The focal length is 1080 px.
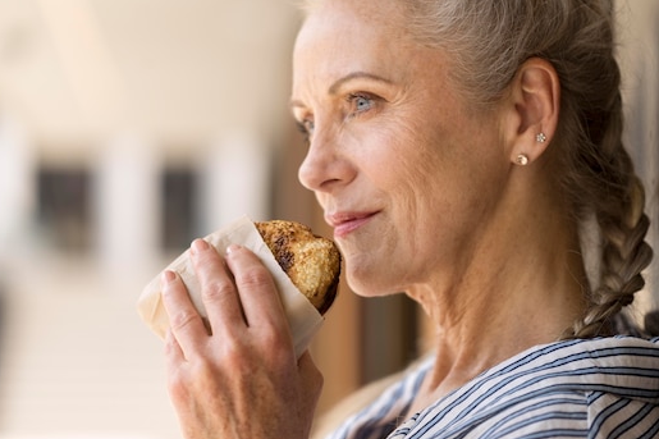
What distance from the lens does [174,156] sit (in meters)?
13.1

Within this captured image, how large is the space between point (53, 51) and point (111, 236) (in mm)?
2178

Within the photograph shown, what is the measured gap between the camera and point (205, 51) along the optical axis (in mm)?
12583

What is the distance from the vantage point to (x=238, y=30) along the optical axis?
38.7 feet

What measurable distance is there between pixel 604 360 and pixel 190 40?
11404 millimetres

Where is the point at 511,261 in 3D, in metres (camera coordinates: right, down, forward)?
(0.25, 0.06, 1.51)

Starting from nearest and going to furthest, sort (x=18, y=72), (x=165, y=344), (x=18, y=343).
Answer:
(x=165, y=344), (x=18, y=343), (x=18, y=72)

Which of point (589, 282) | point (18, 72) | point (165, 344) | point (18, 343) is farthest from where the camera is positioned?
point (18, 72)

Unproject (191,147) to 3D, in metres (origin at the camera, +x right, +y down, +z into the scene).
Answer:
(-1.69, -0.88, 13.21)

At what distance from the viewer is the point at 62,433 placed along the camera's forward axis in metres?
8.17

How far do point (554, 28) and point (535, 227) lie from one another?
0.28 m

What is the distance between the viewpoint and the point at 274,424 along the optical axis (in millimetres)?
1229

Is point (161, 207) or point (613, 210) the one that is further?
point (161, 207)

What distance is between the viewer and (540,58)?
58.4 inches

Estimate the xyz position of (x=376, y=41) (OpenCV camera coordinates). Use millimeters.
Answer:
(64, -239, 1454)

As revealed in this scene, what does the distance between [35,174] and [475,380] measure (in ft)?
39.2

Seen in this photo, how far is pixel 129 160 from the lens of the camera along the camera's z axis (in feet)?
42.7

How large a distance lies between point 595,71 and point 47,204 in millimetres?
11691

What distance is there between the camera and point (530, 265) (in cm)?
150

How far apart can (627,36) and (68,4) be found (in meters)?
9.93

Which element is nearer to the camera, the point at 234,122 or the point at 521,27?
the point at 521,27

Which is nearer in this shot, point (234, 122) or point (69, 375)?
point (69, 375)

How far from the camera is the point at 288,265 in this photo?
4.32 ft
